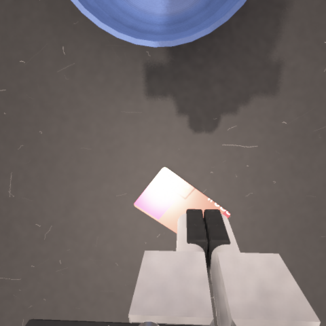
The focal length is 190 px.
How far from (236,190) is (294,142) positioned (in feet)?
0.222

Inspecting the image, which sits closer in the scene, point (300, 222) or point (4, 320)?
point (300, 222)

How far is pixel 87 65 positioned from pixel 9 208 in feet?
0.558

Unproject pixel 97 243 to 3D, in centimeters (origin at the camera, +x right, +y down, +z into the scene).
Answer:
(-7.2, 8.9, 21.6)

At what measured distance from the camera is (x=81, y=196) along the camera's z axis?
0.197 m

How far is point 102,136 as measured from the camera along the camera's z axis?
174 mm

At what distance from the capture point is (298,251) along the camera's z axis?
199 mm

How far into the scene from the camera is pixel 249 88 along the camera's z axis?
5.89 inches

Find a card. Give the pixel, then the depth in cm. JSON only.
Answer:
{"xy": [172, 199], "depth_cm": 18.9}

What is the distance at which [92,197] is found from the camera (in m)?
0.196

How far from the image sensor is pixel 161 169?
18.0cm

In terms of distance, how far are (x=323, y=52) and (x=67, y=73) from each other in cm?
20.2

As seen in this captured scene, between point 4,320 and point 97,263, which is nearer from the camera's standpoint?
point 97,263

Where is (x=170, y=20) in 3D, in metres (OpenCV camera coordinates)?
(0.006, -0.099, 0.131)

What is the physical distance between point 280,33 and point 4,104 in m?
0.232

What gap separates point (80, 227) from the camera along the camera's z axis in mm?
210

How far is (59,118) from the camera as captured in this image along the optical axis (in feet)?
0.564
